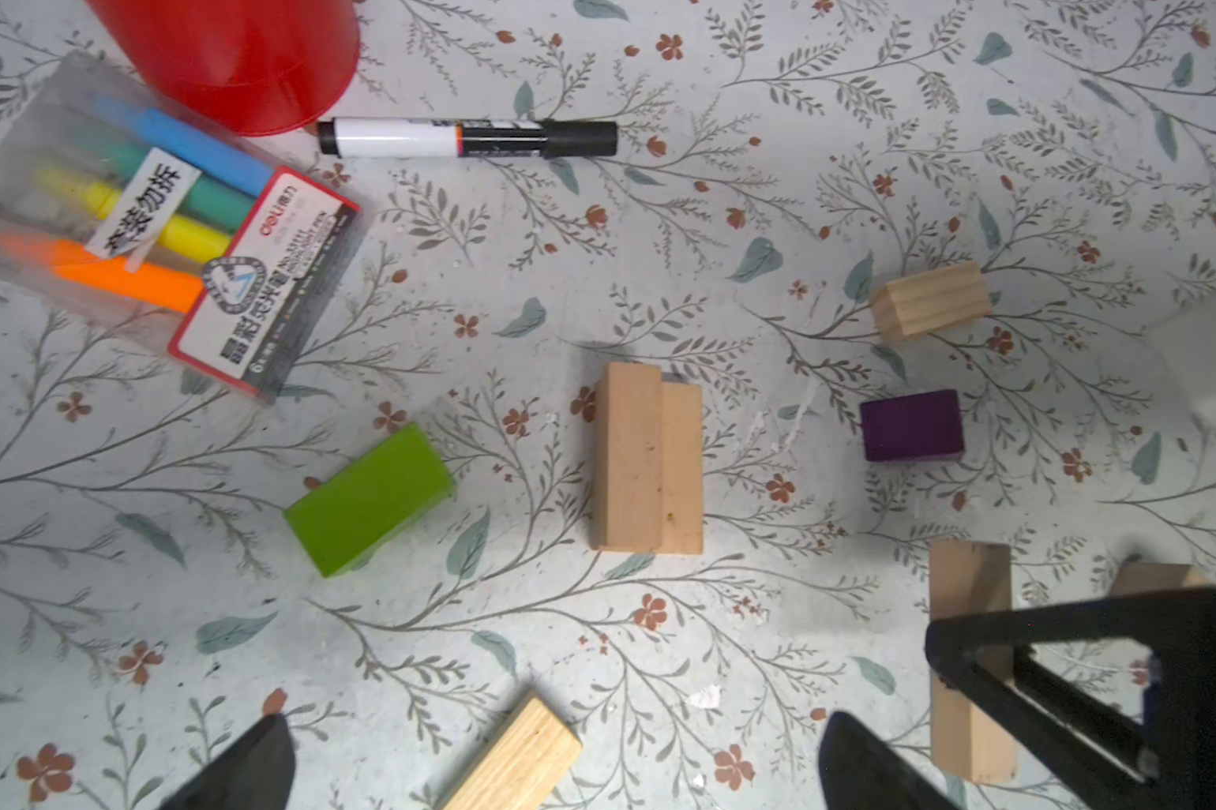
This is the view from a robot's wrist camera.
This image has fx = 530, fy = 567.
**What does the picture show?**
It shows wooden and coloured blocks, a marker, a pack of highlighters and a red object on a floral-patterned surface.

**Which lies at the greater depth: the lime-green block seen at (371,499) or the black-and-white marker seen at (464,138)?**
the black-and-white marker

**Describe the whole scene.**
Several plain wooden blocks, a green block and a purple block are spread over a pale surface with a leaf and flower pattern. At the top left are a red object, a black and white marker and a clear pack of coloured highlighters. Dark gripper parts show along the bottom edge, and a black frame-like object is at the lower right.

**How much jaw opening does the lime-green block seen at (371,499) require?**
approximately 1.2 inches

